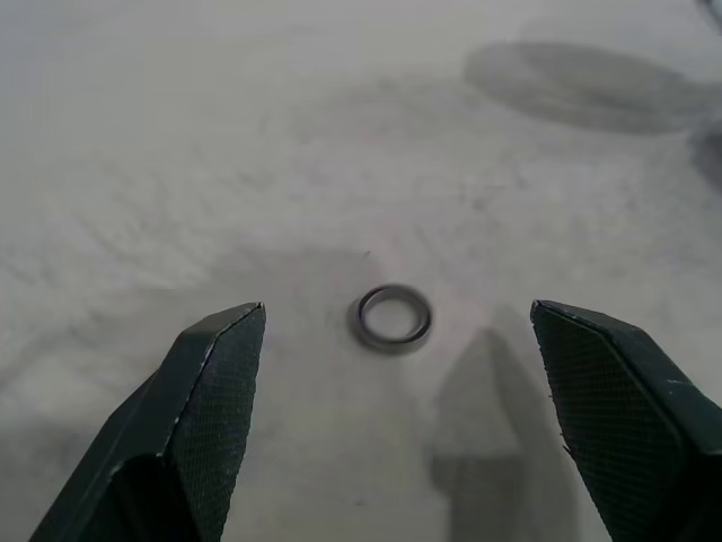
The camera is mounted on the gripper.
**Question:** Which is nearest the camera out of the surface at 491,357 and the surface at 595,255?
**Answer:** the surface at 491,357

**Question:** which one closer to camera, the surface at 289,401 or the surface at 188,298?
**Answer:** the surface at 289,401

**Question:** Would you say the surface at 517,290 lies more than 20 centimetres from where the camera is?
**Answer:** no

